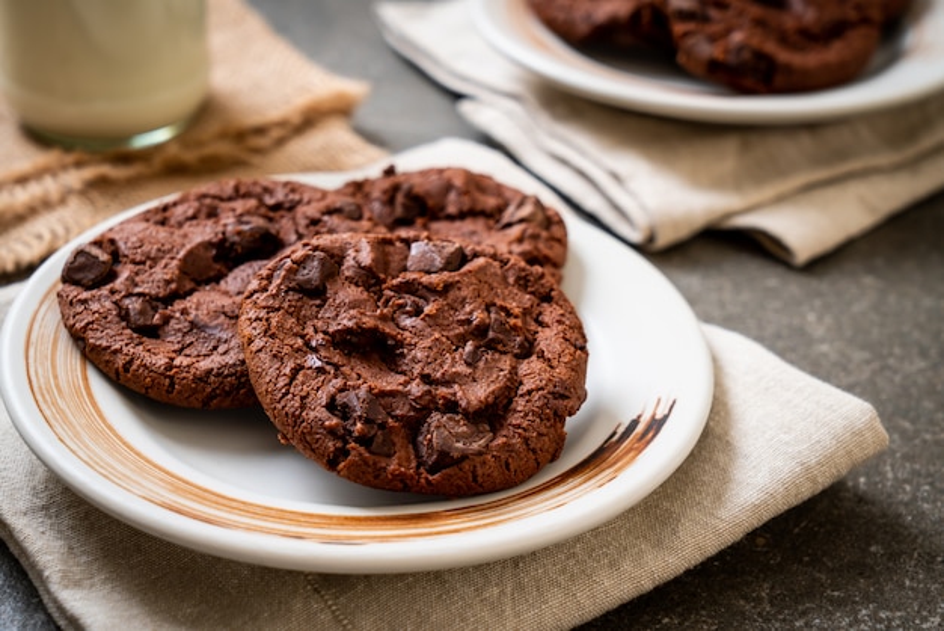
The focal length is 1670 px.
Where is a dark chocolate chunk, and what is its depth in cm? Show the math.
Pixel: (450, 440)
Edge pixels: (416, 447), (490, 430)
Size in pixels = √((490 − 416)² + (447 − 430)²) = 76 px
Physical size ≈ 1.7 cm
Distance = focal length × physical size ÷ size in pixels = 1670 × 1.7 ÷ 76 = 37.4 cm
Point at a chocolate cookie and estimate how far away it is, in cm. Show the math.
Pixel: (413, 361)
Edge pixels: (239, 322), (582, 397)
Size in pixels = √((582 − 239)² + (397 − 322)²) = 351 px
Physical size ≈ 8.3 cm
Distance = focal length × physical size ÷ size in pixels = 1670 × 8.3 ÷ 351 = 39.5 cm
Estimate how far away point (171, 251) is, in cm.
43.2
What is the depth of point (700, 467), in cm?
41.7
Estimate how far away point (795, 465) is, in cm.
41.7
